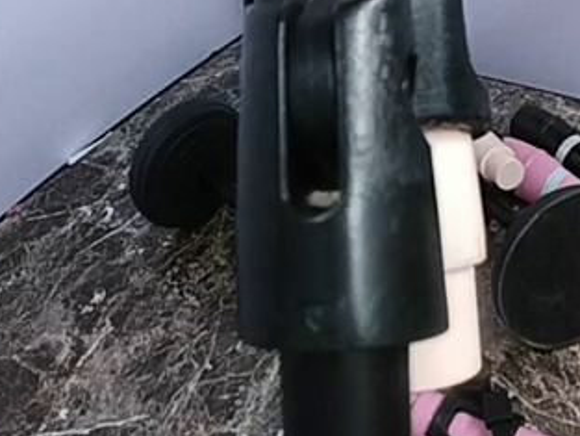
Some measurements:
Between the spot at pixel <571, 290> and the spot at pixel <421, 171>, the lens is nearest to the spot at pixel <421, 171>.
The spot at pixel <538, 394> appears at a camera distance of 372 millimeters.
From where the picture was taken, the spot at pixel <516, 318> is about 375 millimeters away.
The camera sees the spot at pixel <423, 286> at a depth of 66 millimeters.
The depth of the spot at pixel <147, 147> minus the depth of the spot at pixel <579, 331> comes out to 77 millimeters.
